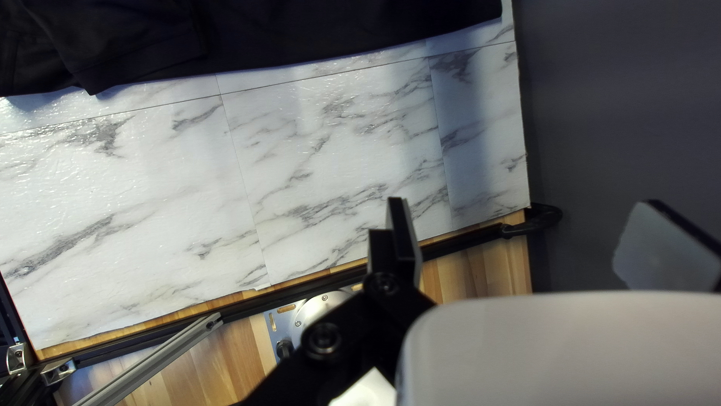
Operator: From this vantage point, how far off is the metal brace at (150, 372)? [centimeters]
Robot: 45.0
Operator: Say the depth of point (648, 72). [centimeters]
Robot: 49.7
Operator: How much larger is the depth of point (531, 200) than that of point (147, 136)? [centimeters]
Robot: 19.2
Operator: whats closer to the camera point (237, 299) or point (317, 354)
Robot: point (317, 354)
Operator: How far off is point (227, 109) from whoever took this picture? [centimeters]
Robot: 52.5
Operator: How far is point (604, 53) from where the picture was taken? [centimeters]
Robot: 53.8
